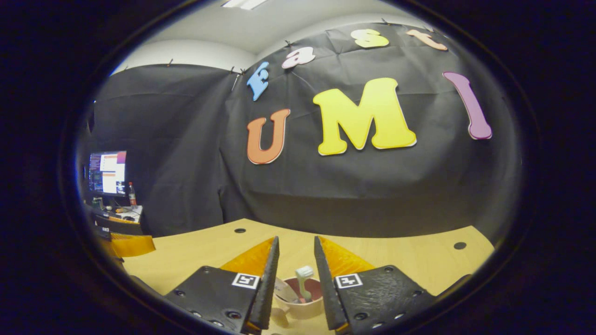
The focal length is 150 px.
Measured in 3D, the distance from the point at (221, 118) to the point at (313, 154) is 36.4 inches.
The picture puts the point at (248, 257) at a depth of 3.6 inches.
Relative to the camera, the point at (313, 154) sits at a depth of 22.8 inches.
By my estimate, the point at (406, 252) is 11.6 inches from the camera.
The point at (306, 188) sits 22.6 inches from the camera.
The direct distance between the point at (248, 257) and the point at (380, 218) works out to 18.1 inches.
